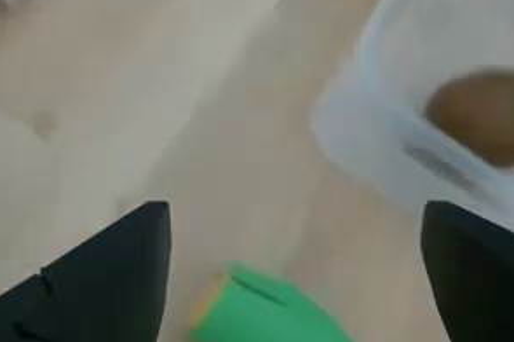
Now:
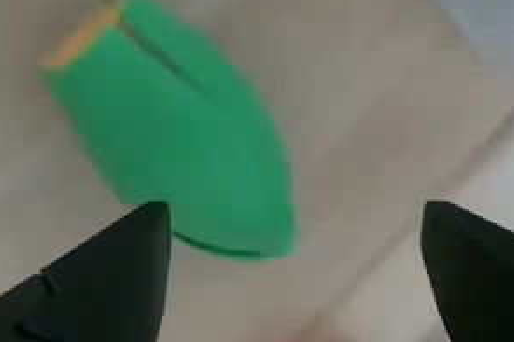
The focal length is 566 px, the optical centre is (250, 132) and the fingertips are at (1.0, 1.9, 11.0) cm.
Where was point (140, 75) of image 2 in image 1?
[251, 311]
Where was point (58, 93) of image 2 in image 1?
out of view
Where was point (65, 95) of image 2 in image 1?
out of view
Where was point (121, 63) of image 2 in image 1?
[238, 305]
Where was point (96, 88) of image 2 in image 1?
[225, 330]
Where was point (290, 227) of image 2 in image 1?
out of view
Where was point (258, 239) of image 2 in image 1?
out of view
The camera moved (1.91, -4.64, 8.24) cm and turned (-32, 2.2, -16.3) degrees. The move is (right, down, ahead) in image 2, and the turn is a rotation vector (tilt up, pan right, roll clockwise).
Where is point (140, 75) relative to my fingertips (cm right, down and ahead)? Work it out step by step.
Match in image 1: (251, 311)
Lens distortion: small
With the camera's turn undone = (251, 311) rotated by (32, -2.2, 16.3) degrees = (225, -20)
Shift in y = -20 − 75 = -95 px
Pixels from centre = -20 − 132 = -152 px
Depth = (focal length × move down − pixels from centre × move ahead) / shift = (566 × (-4.64) − (-152) × 8.24) / (-95) = (-2626.24 − (-1252.48)) / (-95) = -1373.76 / (-95) = 14.5 cm
Right of the camera = (x − centre x) × depth / focal length = (140 − 250) × 14.5 / 566 = -2.8 cm
Down from the camera = (y − centre y) × depth / focal length = (75 − 132) × 14.5 / 566 = -1.5 cm
Offset = (right, down, depth) − fingertips = (-2.8, -1.5, 14.5) − (1.0, 1.9, 11.0) = (-3.8, -3.4, 3.5) cm
Between the fingers? no
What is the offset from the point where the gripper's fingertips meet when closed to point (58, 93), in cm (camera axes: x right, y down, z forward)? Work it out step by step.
Match in image 1: out of view, so can't triangulate
Estimated depth ≈ 14.8 cm
Right of the camera = (x − centre x) × depth / focal length = (58 − 250) × 14.8 / 566 = -5.0 cm
Down from the camera = (y − centre y) × depth / focal length = (93 − 132) × 14.8 / 566 = -1.0 cm
Offset = (right, down, depth) − fingertips = (-5.0, -1.0, 14.8) − (1.0, 1.9, 11.0) = (-6.0, -2.9, 3.8) cm
Between the fingers? no
